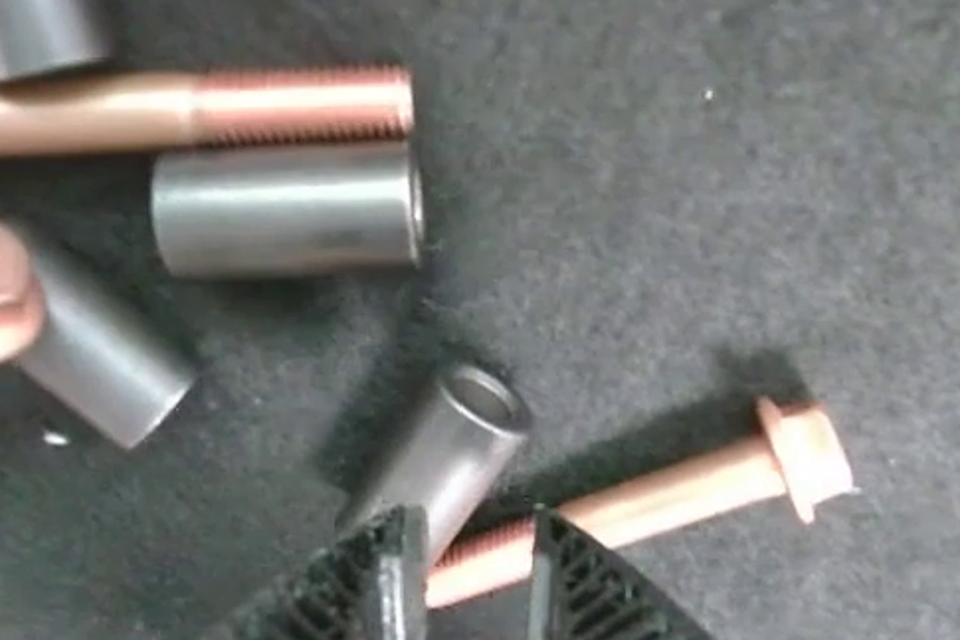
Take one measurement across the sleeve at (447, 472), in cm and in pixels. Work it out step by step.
True size ≈ 1.8 cm
Endpoints: (392, 433), (484, 498)
Apparent size = √((484 - 392)² + (498 - 433)²) = 113 px
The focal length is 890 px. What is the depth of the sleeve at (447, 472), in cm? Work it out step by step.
Depth = focal length × true size / apparent size = 890 × 1.8 / 113 = 14.2 cm
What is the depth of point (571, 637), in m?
0.10
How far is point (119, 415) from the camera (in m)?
0.13
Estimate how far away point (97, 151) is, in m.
0.13
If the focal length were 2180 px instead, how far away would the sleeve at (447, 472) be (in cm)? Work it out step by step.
Depth = focal length × true size / apparent size = 2180 × 1.8 / 113 = 34.7 cm
